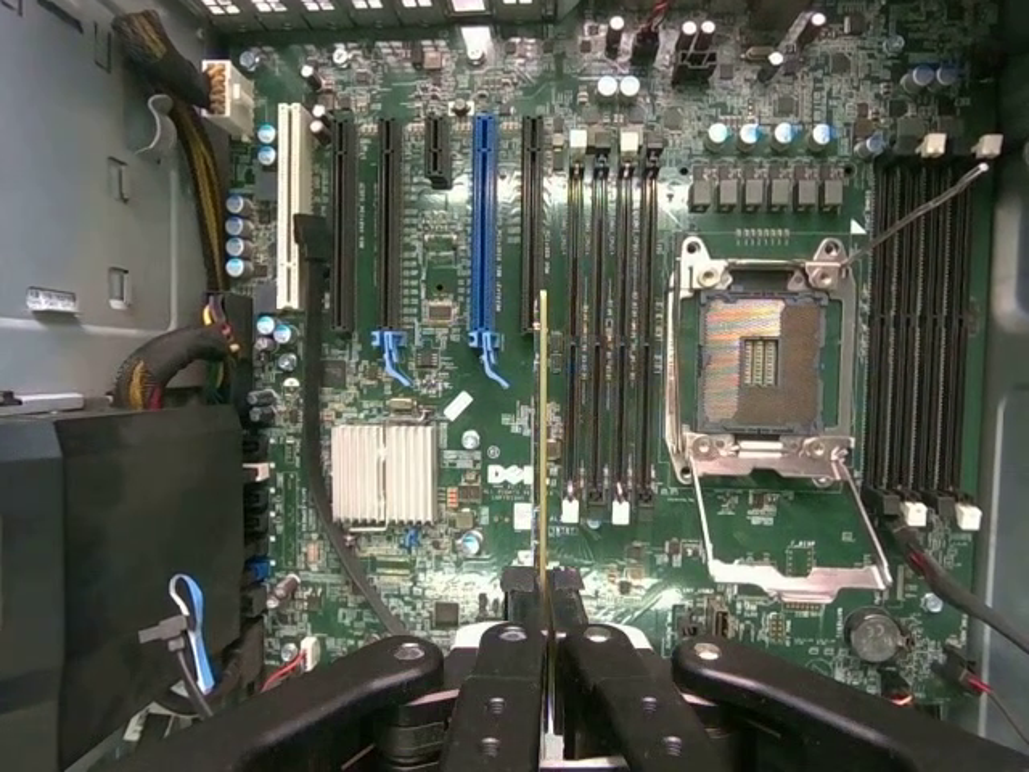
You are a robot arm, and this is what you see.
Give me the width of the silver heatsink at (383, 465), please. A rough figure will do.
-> 4 centimeters
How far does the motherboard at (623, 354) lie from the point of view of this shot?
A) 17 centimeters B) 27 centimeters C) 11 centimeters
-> B
